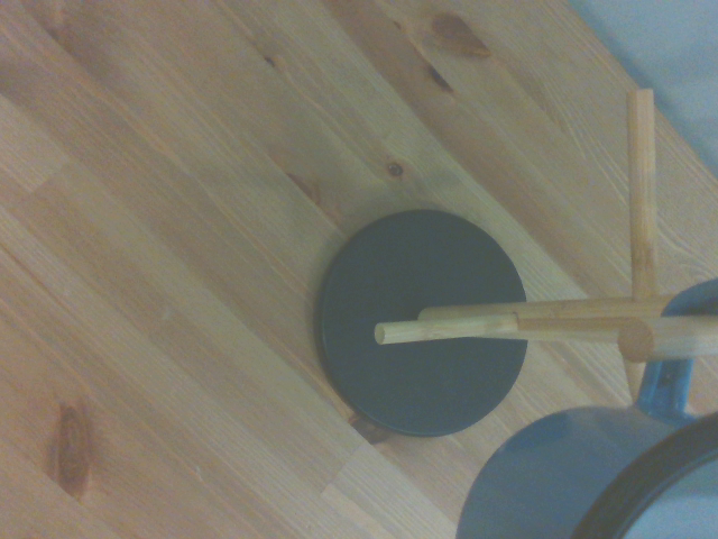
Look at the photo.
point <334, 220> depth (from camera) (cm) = 46
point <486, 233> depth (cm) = 48
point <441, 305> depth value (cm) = 45
